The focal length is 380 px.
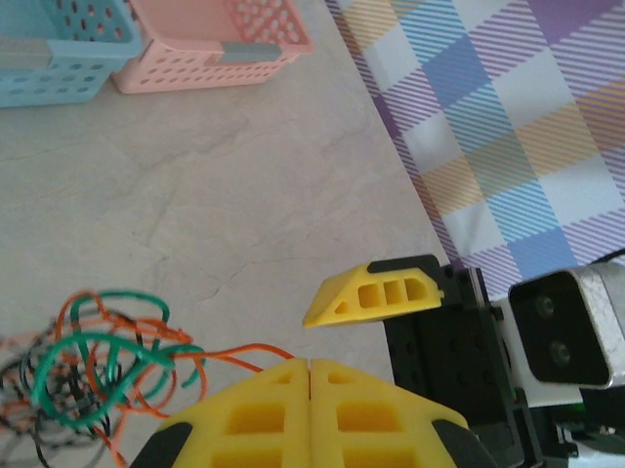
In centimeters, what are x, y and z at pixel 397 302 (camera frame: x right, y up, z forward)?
(4.2, -3.1, 17.6)

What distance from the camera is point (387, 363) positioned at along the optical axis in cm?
46.4

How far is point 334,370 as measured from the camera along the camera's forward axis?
8.3 centimetres

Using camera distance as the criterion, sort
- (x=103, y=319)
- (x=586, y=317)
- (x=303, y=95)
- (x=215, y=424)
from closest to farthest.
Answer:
1. (x=215, y=424)
2. (x=586, y=317)
3. (x=103, y=319)
4. (x=303, y=95)

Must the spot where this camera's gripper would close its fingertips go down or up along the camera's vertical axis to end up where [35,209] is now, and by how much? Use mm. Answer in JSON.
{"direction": "up", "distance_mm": 53}

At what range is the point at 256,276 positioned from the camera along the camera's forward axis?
37.4 centimetres

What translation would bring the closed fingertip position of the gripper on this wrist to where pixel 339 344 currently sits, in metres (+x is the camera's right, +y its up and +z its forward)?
(0.035, -0.085, 0.327)

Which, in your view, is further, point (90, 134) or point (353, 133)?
point (353, 133)

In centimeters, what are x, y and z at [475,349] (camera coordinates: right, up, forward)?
(8.1, -5.5, 18.3)

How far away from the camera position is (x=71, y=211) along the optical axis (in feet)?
0.911

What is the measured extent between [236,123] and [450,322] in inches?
12.58

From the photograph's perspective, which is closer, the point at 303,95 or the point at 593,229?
the point at 303,95

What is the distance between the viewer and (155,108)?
35.6 centimetres

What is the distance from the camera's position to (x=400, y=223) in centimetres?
59.6

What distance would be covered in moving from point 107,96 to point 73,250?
142mm

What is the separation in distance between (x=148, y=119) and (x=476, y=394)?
333 mm

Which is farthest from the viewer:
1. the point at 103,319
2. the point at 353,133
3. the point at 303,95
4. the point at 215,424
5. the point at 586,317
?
the point at 353,133

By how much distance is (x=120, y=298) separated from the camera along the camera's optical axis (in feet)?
0.922

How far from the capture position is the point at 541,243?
0.642 m

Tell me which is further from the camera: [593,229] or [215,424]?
[593,229]

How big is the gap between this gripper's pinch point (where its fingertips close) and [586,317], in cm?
10.8

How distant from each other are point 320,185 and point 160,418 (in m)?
0.317

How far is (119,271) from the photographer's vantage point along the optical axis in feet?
0.941

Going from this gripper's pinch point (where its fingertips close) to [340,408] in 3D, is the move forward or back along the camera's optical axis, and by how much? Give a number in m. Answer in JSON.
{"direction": "back", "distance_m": 0.024}

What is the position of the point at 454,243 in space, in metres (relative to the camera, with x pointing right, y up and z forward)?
(0.283, -0.015, 0.732)

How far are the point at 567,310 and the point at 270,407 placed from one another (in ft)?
0.421

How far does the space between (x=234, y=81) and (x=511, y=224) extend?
51.9 centimetres
